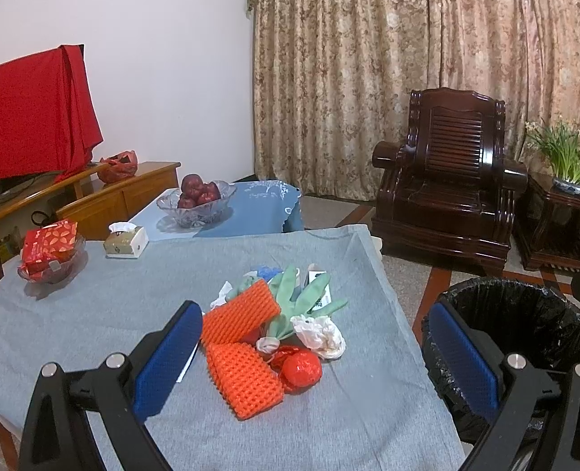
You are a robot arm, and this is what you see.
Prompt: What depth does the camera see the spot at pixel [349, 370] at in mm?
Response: Approx. 340 mm

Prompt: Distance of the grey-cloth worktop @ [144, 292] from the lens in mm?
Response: Approx. 534 mm

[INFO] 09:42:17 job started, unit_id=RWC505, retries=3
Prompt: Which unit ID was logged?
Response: RWC505

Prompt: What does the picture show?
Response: A cloth-covered table with a pile of colourful crumpled items on it, seen between gripper fingers, with a bowl of fruit, curtains and a dark wooden chair behind.

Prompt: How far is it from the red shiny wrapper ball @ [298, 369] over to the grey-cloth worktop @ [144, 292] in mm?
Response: Approx. 396 mm

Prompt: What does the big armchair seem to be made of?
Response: Dark polished wood

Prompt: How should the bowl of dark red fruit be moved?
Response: Keep it level and lift it gently so the fruit doesn't roll out.

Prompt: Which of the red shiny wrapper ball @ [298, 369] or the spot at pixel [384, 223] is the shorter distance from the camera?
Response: The red shiny wrapper ball @ [298, 369]

